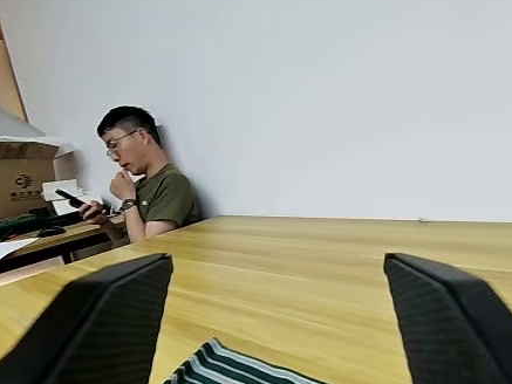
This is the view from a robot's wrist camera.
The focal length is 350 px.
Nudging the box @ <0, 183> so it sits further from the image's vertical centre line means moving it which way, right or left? left
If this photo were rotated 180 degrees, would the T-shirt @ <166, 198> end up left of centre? no
